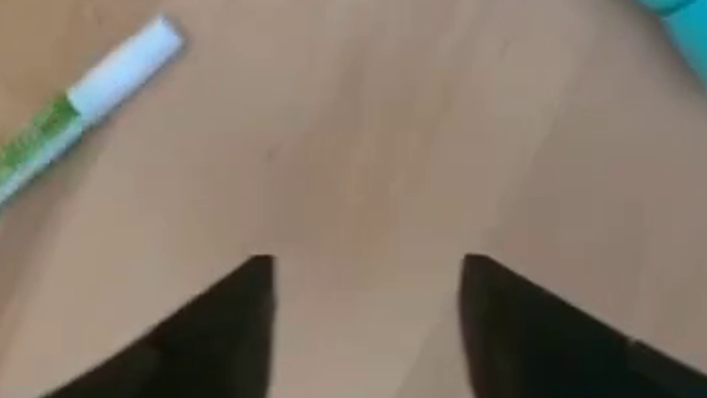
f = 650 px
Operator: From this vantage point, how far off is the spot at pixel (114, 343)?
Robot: 16.1 centimetres
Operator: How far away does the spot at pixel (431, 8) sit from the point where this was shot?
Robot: 14.8 centimetres
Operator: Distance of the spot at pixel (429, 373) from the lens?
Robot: 15.9 centimetres
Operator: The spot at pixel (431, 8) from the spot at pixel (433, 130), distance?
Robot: 2.8 centimetres
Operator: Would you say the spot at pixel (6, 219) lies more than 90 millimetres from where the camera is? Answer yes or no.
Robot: Yes
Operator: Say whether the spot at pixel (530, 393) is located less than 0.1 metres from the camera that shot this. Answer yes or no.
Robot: Yes
